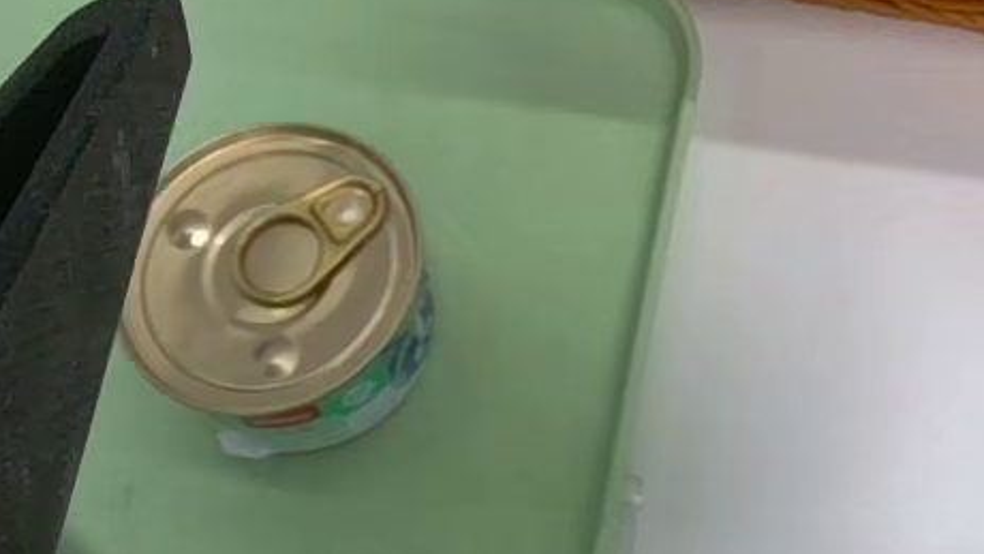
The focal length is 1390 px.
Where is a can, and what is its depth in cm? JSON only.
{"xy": [281, 309], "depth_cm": 28.8}
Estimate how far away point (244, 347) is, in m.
0.28
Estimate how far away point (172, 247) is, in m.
0.30
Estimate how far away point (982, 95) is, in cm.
34.3
